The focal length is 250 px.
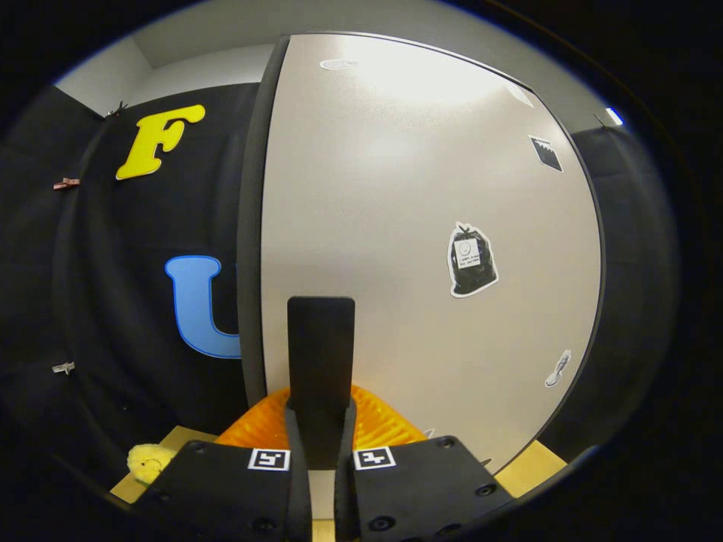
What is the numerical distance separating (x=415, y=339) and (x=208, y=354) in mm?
538

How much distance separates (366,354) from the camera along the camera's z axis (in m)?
0.145

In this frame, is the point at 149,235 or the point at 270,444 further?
the point at 149,235

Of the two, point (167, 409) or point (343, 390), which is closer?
point (343, 390)

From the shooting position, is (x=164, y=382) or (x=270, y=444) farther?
(x=164, y=382)

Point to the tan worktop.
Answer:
(531, 467)

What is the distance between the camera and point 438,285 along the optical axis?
0.499ft

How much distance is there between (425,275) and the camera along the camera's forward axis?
150 mm

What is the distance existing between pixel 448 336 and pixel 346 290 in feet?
0.260

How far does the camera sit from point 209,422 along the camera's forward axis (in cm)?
46.4

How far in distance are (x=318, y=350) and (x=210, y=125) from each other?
777mm

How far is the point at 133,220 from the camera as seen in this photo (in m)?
0.419

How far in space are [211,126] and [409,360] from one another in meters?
0.797

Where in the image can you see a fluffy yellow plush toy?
(149, 460)

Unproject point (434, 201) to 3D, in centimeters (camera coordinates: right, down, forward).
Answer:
(4.9, -5.2, 15.1)

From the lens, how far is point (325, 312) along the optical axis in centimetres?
10.6

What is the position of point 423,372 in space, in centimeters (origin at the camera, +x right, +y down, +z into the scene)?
(4.5, 7.8, 15.3)

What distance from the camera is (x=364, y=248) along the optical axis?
0.468ft

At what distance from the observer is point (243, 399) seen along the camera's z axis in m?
0.495

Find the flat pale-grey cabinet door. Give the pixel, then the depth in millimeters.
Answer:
(392, 226), 146 millimeters

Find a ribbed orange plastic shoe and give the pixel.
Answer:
[376,425]
